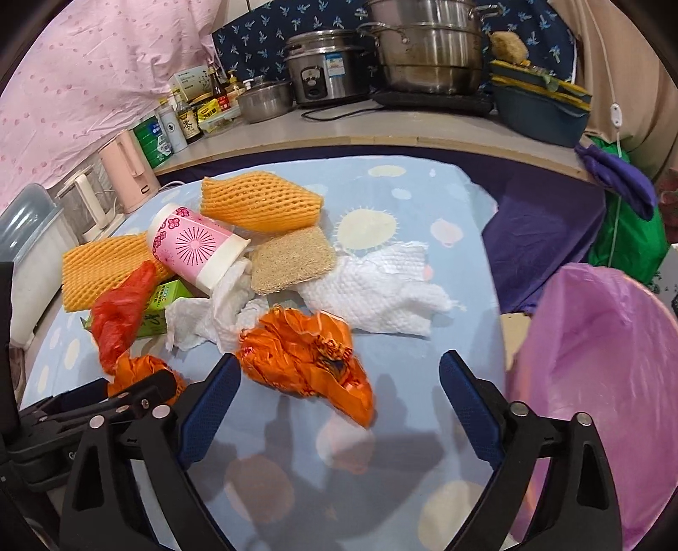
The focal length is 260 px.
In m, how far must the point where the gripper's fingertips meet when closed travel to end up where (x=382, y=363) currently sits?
0.05

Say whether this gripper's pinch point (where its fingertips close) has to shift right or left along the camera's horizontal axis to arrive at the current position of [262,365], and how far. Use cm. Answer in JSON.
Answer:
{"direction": "left", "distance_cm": 4.7}

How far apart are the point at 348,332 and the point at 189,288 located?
5.70 inches

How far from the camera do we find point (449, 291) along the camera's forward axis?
0.20 metres

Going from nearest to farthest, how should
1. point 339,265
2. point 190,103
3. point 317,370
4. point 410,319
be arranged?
point 317,370 < point 410,319 < point 339,265 < point 190,103

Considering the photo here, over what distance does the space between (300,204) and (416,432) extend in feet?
0.65

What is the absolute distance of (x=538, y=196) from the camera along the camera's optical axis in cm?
40.2

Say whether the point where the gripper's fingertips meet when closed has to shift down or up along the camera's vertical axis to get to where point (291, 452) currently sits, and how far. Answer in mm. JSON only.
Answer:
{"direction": "down", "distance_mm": 63}

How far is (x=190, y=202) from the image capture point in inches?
15.56

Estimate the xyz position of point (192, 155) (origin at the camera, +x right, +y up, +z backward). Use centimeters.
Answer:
(-43.0, 37.4, -60.4)

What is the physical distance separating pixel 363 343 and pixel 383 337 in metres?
0.01

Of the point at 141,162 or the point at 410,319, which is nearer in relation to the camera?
the point at 410,319

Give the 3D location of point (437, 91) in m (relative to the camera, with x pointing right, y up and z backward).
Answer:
(0.220, 0.441, -0.449)

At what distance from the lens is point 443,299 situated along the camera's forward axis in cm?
16.2

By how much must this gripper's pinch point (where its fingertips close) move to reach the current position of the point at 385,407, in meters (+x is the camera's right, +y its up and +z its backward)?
(0.026, -0.038, -0.016)

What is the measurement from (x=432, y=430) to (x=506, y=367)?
69mm

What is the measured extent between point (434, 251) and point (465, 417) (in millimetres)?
170

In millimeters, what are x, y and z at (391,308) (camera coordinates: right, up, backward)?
(32, -15, -164)

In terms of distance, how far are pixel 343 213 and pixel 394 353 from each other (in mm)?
167

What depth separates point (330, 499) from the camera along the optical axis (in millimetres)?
111

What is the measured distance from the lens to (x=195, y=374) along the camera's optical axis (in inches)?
6.84

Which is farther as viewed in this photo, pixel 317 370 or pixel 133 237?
pixel 133 237

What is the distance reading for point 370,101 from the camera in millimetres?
645

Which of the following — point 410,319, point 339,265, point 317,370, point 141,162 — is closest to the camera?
point 317,370

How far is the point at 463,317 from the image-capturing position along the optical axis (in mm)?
180

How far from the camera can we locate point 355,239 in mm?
248

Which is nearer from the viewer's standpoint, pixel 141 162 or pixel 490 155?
pixel 490 155
